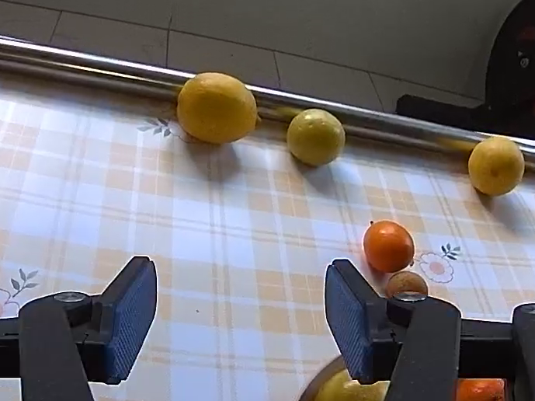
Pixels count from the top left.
(1) Planning a pinch grasp on the small yellow citrus at pixel x=216, y=108: how wide is it in centimetres? Format: JSON
Solution: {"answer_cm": 6}
